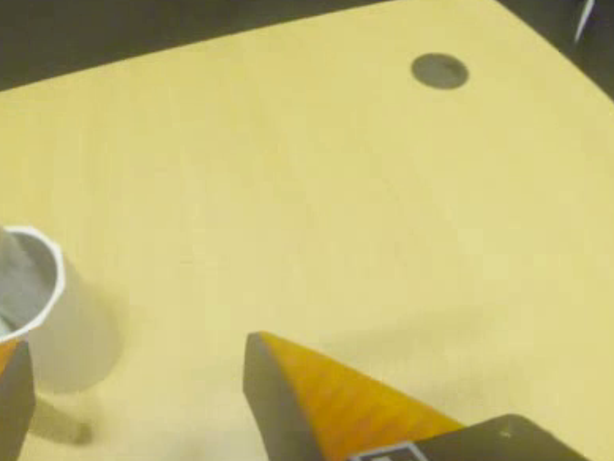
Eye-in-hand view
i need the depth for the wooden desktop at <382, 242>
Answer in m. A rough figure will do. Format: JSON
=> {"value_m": 0.35}
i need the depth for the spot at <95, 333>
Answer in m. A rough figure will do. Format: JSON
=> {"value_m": 0.26}
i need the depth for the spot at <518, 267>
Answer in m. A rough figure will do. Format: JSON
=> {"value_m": 0.33}
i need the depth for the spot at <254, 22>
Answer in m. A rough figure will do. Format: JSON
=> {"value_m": 0.58}
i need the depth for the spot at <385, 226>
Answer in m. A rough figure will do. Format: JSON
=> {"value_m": 0.36}
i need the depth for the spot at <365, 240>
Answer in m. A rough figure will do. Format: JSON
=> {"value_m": 0.35}
